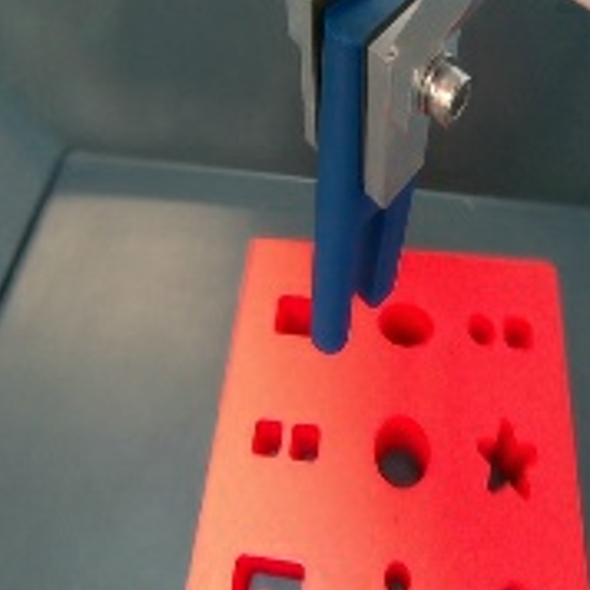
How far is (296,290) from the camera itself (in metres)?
0.38

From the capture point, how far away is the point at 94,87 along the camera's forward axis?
47.0 cm

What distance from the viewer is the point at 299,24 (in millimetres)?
123

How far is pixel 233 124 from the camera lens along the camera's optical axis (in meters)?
0.47

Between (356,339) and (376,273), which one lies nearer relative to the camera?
(376,273)

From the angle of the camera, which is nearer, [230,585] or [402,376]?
[230,585]

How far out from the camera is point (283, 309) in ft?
1.28

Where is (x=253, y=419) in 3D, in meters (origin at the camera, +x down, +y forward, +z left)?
(0.061, 0.349, 0.027)

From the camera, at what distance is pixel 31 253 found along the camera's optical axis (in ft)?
1.59

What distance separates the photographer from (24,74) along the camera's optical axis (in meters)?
0.47

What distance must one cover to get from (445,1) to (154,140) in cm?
43.7

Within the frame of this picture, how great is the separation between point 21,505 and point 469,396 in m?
0.32

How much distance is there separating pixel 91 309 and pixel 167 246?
2.94 inches

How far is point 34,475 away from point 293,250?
0.23m

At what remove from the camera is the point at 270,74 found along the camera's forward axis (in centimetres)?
43.4

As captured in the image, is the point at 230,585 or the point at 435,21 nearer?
the point at 435,21

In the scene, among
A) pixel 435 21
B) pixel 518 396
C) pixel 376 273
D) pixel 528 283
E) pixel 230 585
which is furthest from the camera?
pixel 528 283

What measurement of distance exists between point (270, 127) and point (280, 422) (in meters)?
0.21

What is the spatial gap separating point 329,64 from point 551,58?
33.5cm

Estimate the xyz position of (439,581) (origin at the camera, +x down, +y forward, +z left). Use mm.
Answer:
(123, 298, -83)

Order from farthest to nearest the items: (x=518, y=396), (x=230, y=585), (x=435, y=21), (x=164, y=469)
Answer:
(x=164, y=469) > (x=518, y=396) > (x=230, y=585) > (x=435, y=21)

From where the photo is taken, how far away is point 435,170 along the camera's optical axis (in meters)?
0.45

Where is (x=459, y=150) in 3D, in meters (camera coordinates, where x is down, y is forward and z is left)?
(-0.095, 0.438, -0.144)
